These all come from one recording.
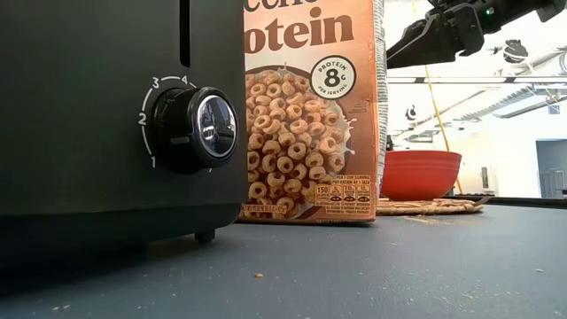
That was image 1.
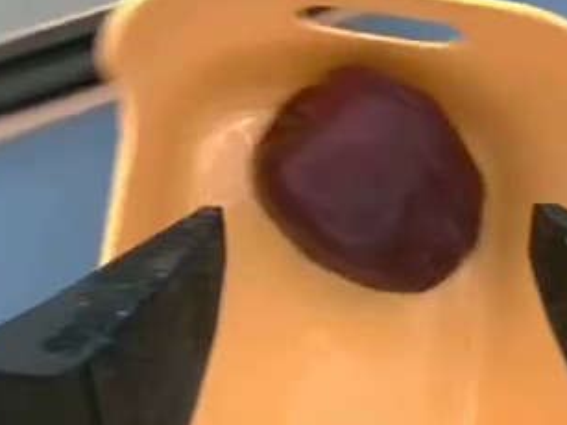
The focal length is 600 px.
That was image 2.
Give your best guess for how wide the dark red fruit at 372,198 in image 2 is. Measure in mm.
60 mm

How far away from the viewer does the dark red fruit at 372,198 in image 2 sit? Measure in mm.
174 mm

